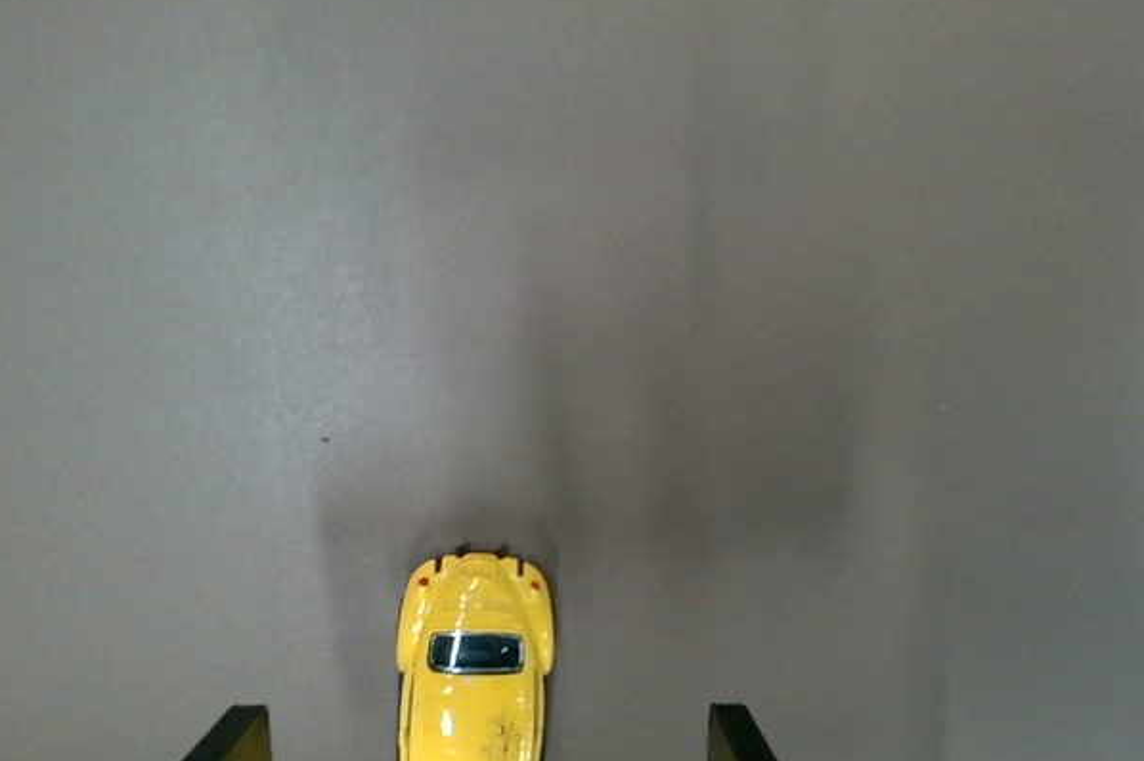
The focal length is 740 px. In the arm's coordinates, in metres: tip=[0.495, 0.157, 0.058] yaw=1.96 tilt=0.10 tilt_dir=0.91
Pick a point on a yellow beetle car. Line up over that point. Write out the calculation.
Yellow beetle car: pixel (475, 639)
Where the gripper would land: (492, 656)
Error right in the image ≈ -0.005 m
Error up in the image ≈ 0.004 m
Image right, in the arm's axes = (cos(yaw), sin(yaw)) = (cos(1.96), sin(1.96)) = (-0.379, 0.925)
Image up, in the arm's axes = (-sin(yaw), cos(yaw)) = (-0.925, -0.379)
Move = error right × image right + error up × image up = -0.005 × (-0.379, 0.925) + 0.004 × (-0.925, -0.379) = (-0.002, -0.006) m
Target = tip + move = (0.495, 0.157) + (-0.002, -0.006) = (0.493, 0.151) m
Length of the move = √((-0.002)² + (-0.006)²) = 0.006 m
Lined up already (within 0.02 m)? 0.006 < 0.02, so yes
